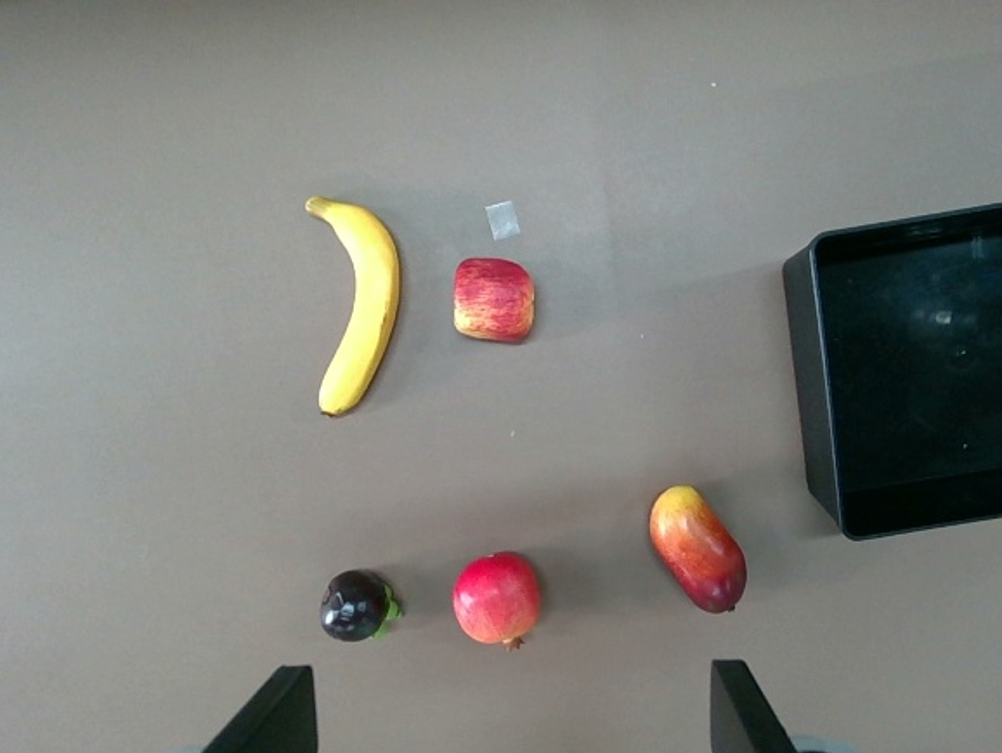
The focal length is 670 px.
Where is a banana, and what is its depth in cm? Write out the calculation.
Position in the image: (368, 242)
Endpoints: (350, 203), (363, 395)
Apparent span = √((363 - 350)² + (395 - 203)²) = 192 px
Physical span ≈ 16.6 cm
Distance = focal length × physical span / apparent span = 670 × 16.6 / 192 = 57.9 cm
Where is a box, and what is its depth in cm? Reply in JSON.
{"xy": [949, 333], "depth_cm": 60.2}
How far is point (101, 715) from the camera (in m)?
0.67
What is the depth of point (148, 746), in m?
0.67
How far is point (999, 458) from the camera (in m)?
0.62
